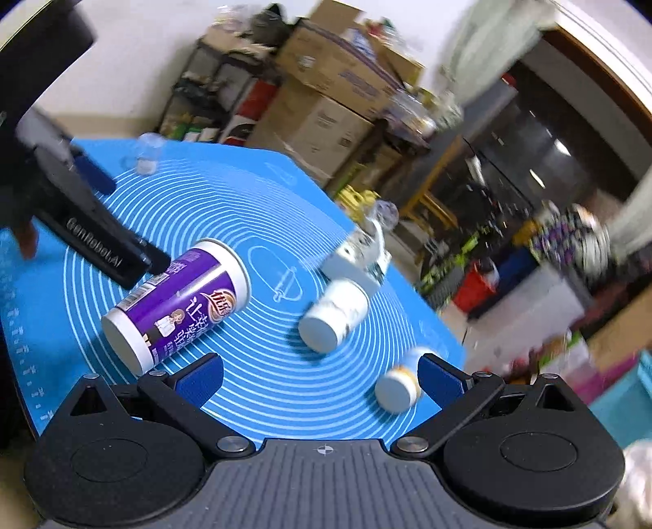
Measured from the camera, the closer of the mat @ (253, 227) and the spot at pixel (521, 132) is the mat @ (253, 227).
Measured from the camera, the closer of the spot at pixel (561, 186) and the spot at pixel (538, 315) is the spot at pixel (538, 315).
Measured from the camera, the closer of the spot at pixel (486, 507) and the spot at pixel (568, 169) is the spot at pixel (486, 507).
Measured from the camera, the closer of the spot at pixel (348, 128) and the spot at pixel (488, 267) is the spot at pixel (348, 128).
